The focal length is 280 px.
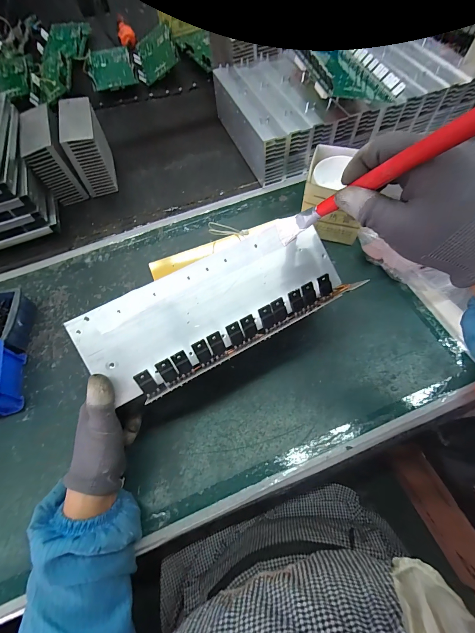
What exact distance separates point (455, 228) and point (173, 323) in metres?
0.250

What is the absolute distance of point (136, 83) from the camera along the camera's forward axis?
0.821 meters

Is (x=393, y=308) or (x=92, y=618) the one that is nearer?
(x=92, y=618)

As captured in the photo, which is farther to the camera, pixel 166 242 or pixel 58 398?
pixel 166 242

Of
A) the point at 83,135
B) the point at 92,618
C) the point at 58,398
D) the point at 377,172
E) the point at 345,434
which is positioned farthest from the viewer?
the point at 83,135

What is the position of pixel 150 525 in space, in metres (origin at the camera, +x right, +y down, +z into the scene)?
(-0.103, 0.247, 0.327)

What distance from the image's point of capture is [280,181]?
1.980 ft

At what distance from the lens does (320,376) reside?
0.405 metres

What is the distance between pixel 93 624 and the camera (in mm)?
255

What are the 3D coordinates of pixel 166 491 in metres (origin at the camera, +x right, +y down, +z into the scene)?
(-0.088, 0.217, 0.343)

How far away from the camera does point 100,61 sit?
862 mm

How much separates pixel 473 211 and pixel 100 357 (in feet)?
1.077

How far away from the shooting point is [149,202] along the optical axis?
0.597 meters

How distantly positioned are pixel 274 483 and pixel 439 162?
356 mm

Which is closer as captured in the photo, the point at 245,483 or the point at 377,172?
the point at 377,172

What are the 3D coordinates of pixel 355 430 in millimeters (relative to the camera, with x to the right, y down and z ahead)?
(154, 148, 362)

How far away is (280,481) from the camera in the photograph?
0.342m

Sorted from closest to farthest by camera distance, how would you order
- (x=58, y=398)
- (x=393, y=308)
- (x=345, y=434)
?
(x=345, y=434) → (x=58, y=398) → (x=393, y=308)

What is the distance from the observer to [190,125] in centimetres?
79.8

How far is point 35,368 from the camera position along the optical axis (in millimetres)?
432

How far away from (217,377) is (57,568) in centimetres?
25.2

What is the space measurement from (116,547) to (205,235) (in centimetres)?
47.5

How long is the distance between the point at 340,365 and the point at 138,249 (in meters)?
0.418
